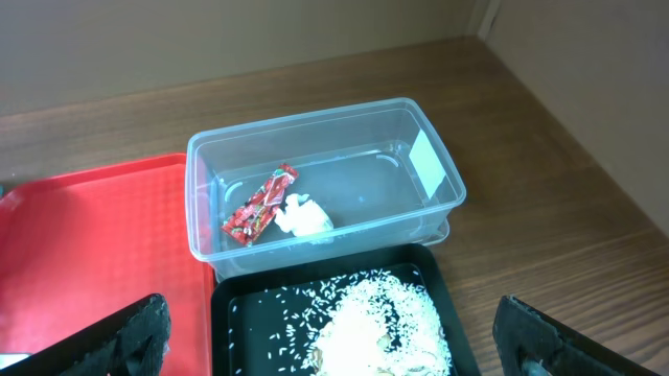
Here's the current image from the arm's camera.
sideways move to the red wrapper:
left 11 centimeters
camera-to-black tray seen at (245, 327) distance:
40 centimeters
the red wrapper camera range:
46 centimeters
sideways alignment to the black tray:
left 10 centimeters
fingers-to-black tray vertical offset, gripper frame:
down 25 centimeters
